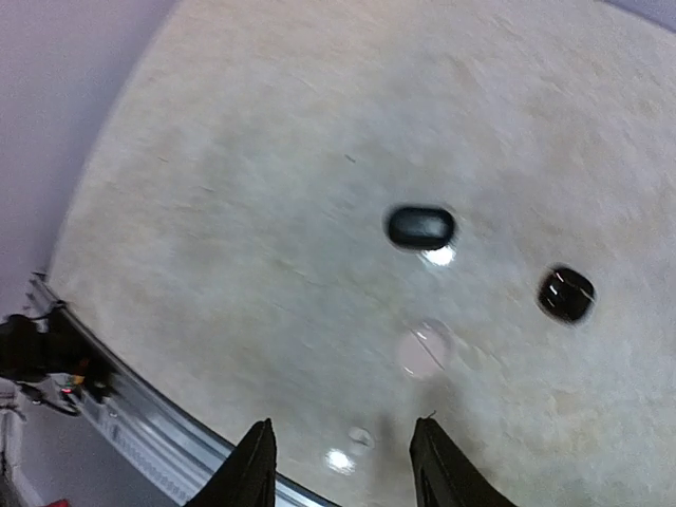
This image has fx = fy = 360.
Please report the distance between the lens and point (285,79).
[1] 299 mm
[2] 591 mm
[3] 420 mm
[4] 212 mm
3
Depth estimate for point (136,477), please.
[1] 382 mm
[2] 813 mm
1
How far away does point (355,218) sit from the point where this was shot?
[1] 970 mm
[2] 362 mm
[3] 593 mm
2
Need the closer of point (387,350) and point (107,112) to the camera.
[1] point (387,350)
[2] point (107,112)
1
From the camera's point of view, is point (546,487) more than 100 mm away?
[1] No
[2] Yes
2
How far would I have to move to get from point (136,477) to point (387,350) in a straight line?
[1] 402 mm
[2] 265 mm
1
